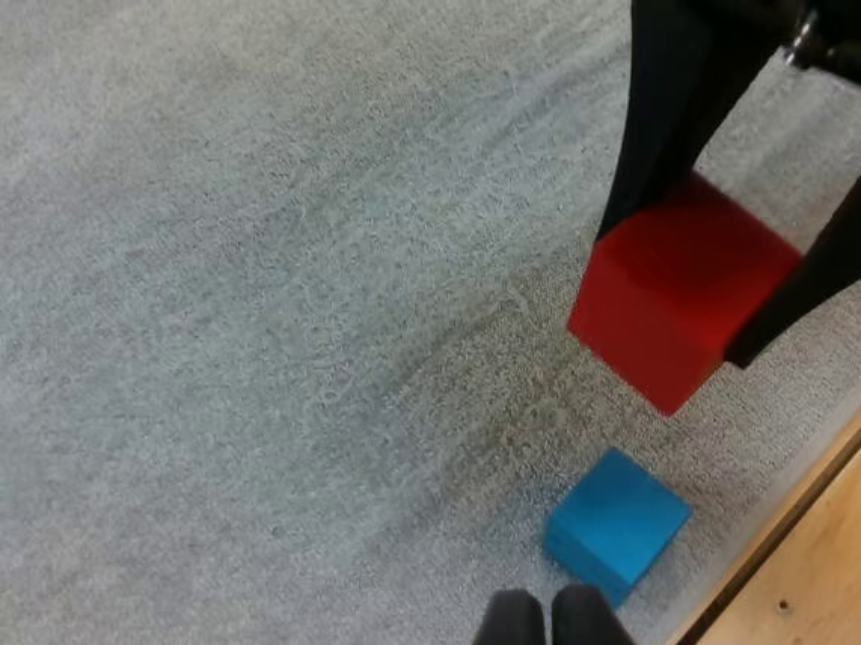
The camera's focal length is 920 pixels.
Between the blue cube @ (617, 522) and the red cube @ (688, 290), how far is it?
Around 13.7 centimeters, point to point.
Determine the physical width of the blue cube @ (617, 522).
The blue cube @ (617, 522): about 4.0 centimeters.
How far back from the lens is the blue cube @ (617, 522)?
Somewhere near 33.9 centimeters.
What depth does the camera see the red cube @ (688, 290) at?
The red cube @ (688, 290) sits about 22.4 centimeters away.
